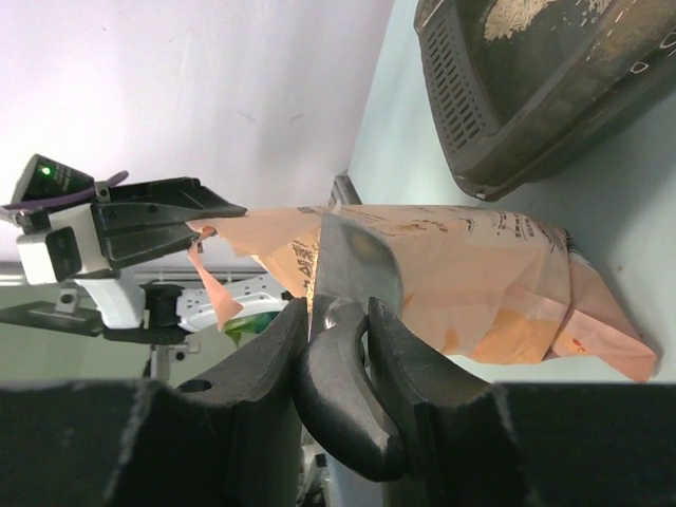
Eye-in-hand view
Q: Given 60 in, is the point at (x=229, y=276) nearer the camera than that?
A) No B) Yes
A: B
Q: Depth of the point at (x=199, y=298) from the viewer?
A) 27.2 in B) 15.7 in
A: A
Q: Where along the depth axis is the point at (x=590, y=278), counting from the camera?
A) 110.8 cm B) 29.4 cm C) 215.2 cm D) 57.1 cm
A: B
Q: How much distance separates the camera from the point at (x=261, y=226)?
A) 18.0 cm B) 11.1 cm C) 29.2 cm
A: C
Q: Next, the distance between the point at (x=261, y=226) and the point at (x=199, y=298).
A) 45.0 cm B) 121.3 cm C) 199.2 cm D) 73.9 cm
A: A
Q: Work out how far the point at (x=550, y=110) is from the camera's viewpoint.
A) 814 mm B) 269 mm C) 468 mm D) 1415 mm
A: B
